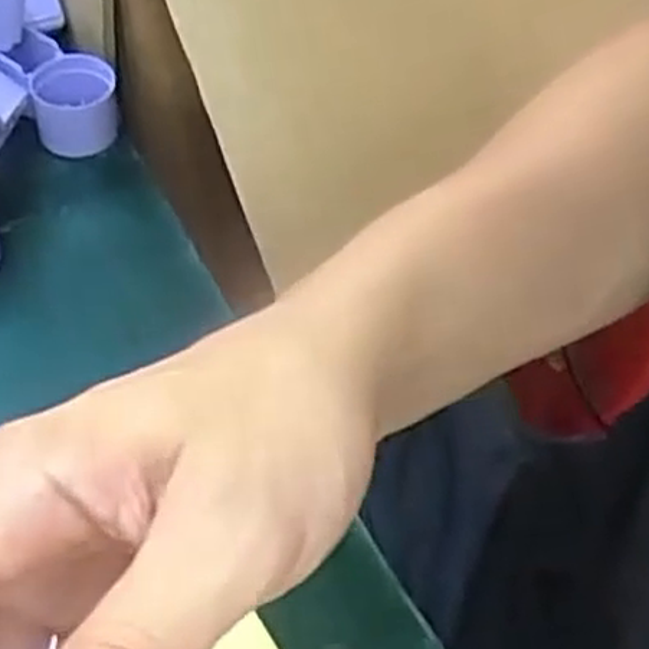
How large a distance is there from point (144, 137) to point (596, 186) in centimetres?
26.2

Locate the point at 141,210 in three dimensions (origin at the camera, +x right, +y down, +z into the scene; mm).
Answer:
(-85, -52, 468)

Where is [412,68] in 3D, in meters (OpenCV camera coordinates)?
(0.041, -0.126, 0.516)

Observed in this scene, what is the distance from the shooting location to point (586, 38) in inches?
21.18

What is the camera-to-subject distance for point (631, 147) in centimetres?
34.3

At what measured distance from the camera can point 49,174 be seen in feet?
1.56

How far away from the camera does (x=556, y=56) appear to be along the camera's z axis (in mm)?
537

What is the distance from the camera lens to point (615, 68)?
377 millimetres

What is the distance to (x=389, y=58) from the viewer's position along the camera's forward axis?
1.657 ft

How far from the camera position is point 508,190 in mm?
314

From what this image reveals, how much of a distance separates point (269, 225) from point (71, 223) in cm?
9.3

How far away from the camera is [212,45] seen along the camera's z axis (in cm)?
42.9

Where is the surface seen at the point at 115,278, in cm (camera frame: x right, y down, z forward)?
(-9.4, -2.1, 45.4)

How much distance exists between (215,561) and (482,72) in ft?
1.28

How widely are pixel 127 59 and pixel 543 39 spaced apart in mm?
207

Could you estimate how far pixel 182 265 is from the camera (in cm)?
45.1
